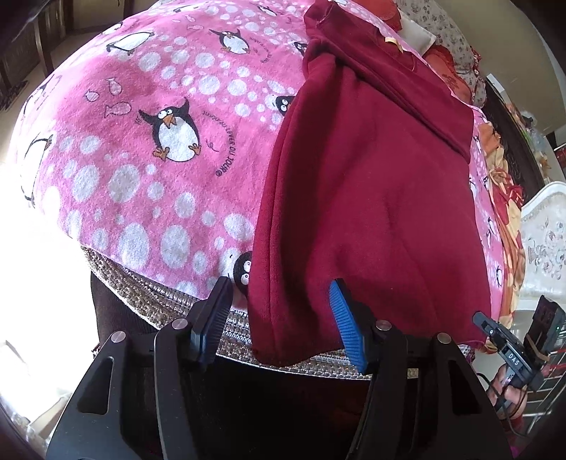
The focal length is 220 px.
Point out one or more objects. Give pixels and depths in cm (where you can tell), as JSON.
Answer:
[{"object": "dark red garment", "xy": [371, 197], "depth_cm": 16.4}, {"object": "white carved chair", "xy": [545, 241]}, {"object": "pink penguin blanket", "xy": [159, 141], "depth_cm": 11.6}]

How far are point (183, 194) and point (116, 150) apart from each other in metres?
0.054

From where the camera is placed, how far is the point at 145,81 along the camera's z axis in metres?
0.116

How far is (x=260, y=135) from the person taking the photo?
0.154m

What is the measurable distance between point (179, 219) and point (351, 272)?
0.114 meters

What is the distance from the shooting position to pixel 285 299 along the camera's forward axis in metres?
0.111

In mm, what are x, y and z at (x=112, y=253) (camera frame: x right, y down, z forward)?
(-91, 12, 93)

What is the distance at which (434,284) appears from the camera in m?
0.168

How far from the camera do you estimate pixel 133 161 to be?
4.10 inches

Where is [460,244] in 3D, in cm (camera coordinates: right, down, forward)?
(21.7, 1.6, 19.6)

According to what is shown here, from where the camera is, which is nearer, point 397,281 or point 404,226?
point 397,281

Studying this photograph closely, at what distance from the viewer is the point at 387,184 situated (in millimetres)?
175

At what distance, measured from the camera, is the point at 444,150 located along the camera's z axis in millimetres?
260

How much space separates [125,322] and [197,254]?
2.50 inches

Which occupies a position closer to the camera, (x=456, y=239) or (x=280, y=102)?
(x=280, y=102)

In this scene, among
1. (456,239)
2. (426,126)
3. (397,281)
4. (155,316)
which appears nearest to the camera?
(155,316)

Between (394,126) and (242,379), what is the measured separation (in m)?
0.293

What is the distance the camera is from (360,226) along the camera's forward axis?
0.498 ft
